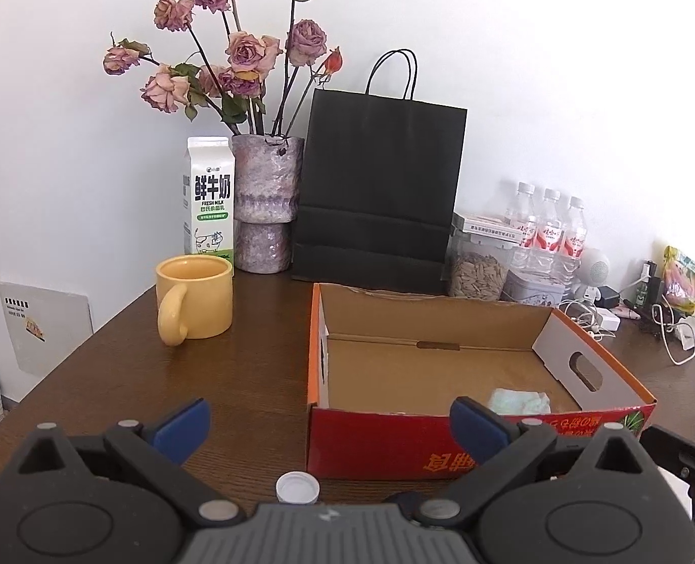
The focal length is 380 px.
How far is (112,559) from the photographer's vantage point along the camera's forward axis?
0.037 m

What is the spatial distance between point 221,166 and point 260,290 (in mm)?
204

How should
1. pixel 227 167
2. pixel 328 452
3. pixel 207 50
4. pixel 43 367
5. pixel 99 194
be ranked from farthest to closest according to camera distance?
1. pixel 43 367
2. pixel 99 194
3. pixel 207 50
4. pixel 227 167
5. pixel 328 452

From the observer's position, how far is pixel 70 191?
70.8 centimetres

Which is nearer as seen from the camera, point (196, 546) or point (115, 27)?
point (196, 546)

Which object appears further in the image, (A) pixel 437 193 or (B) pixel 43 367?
(B) pixel 43 367

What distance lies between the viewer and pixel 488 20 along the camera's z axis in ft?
1.880

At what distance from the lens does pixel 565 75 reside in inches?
23.51

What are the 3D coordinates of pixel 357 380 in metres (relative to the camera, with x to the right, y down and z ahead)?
(0.010, 0.101, 0.379)

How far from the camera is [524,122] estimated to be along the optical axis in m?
0.639

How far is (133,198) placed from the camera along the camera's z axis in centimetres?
71.4

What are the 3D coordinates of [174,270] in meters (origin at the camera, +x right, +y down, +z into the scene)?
(-0.219, -0.017, 0.445)

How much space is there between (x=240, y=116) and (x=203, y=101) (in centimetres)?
6.7

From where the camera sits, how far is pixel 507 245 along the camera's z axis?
58.8 cm

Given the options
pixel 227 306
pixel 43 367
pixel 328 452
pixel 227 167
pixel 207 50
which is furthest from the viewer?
pixel 43 367

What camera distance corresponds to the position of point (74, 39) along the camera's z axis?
22.85 inches

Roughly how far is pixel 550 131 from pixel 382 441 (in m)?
0.697

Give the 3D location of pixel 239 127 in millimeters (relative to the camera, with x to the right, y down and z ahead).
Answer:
(-179, -264, 585)

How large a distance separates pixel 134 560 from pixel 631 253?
3.218 feet

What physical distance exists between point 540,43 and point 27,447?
87.8cm

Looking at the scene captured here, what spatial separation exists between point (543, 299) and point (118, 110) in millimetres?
940

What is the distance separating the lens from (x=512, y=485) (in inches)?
2.63
